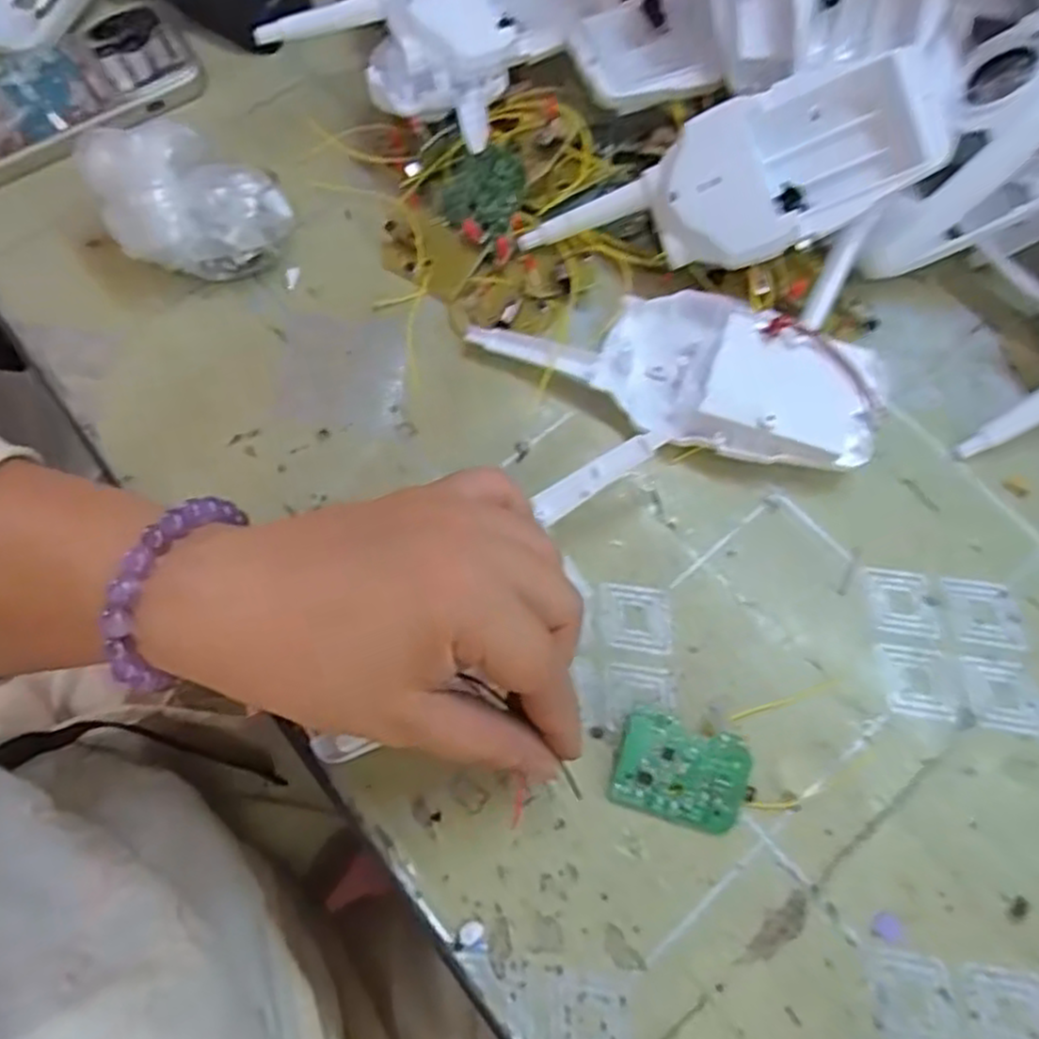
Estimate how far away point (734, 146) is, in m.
0.290
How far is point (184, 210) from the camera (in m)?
0.309
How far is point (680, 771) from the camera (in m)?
0.251
